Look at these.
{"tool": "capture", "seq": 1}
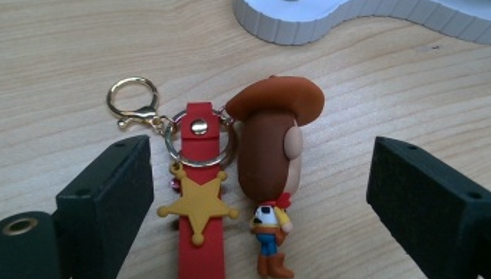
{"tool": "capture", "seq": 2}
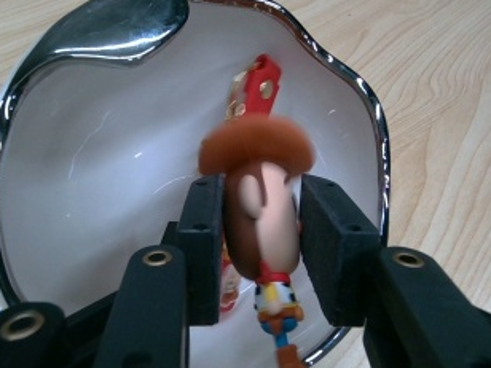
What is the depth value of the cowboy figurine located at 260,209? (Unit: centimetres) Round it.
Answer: I'd estimate 11 cm.
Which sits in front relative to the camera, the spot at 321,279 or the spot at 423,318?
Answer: The spot at 423,318 is closer to the camera.
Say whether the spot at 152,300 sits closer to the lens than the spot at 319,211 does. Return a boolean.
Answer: true
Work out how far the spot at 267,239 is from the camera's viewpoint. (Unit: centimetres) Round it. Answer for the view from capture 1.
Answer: The depth is 16 cm.
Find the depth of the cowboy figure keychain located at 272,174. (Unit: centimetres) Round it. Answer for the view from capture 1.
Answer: Roughly 16 cm from the viewpoint.
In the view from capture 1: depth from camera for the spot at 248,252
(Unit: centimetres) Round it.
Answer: Depth: 17 cm.
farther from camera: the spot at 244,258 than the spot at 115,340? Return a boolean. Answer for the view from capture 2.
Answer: true
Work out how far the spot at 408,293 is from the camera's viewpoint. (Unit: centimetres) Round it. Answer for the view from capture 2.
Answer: Maybe 6 cm.
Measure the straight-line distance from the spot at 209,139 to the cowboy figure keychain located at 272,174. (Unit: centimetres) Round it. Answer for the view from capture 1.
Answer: I get 5 cm.
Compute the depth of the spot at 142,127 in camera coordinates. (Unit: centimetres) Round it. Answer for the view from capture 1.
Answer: Roughly 21 cm.
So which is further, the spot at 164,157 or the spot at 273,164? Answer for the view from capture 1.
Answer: Looks like the spot at 164,157.
